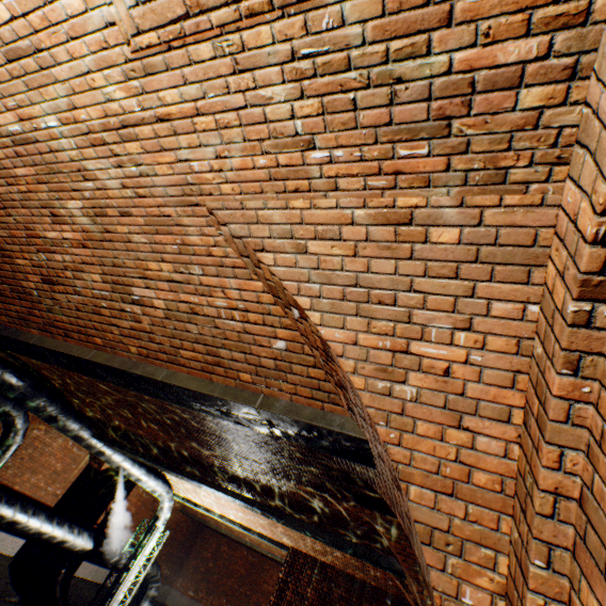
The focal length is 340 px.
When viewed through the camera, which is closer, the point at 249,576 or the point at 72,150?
the point at 72,150

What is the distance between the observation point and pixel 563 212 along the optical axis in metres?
1.23

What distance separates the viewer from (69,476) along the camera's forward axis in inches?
557

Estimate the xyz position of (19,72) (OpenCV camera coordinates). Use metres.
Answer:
(-1.71, -1.41, 2.11)

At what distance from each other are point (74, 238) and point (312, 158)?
266 centimetres

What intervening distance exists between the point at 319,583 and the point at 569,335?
39.6ft

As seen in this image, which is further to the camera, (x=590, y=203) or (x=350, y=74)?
(x=350, y=74)

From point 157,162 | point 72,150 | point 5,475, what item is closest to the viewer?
point 157,162

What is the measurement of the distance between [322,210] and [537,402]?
1.37m

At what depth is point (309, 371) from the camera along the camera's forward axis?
9.16 feet

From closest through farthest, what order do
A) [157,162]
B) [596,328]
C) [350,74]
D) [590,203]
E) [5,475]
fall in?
1. [590,203]
2. [596,328]
3. [350,74]
4. [157,162]
5. [5,475]

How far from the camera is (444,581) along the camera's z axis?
5.92ft

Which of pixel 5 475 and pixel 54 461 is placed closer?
pixel 5 475

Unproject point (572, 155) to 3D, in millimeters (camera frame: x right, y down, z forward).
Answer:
(961, -527, 1157)

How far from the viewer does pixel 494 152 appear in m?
1.36

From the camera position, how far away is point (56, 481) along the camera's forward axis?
45.0 feet

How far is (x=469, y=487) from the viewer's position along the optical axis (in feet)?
6.03

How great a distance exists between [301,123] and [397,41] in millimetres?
536

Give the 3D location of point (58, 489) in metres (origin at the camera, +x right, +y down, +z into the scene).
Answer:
(-9.38, 7.14, 13.82)

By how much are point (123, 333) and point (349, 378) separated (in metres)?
2.84

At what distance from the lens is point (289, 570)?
10.6 metres

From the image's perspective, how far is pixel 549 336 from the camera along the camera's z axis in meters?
1.31

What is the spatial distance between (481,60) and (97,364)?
4727 millimetres
